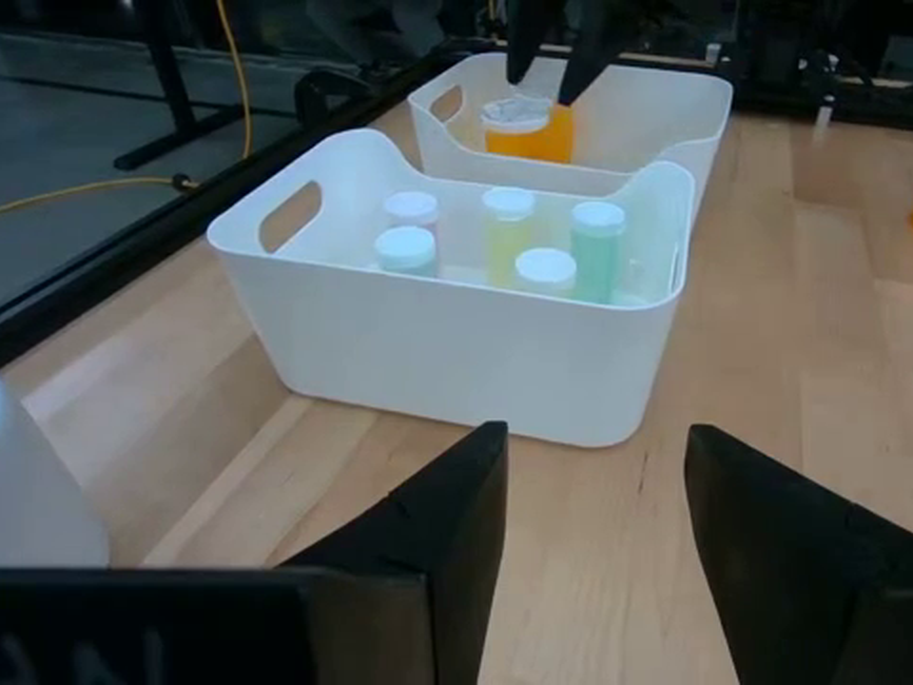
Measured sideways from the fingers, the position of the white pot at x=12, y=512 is 16.0 cm to the left.
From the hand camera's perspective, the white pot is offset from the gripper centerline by 4.7 cm down.
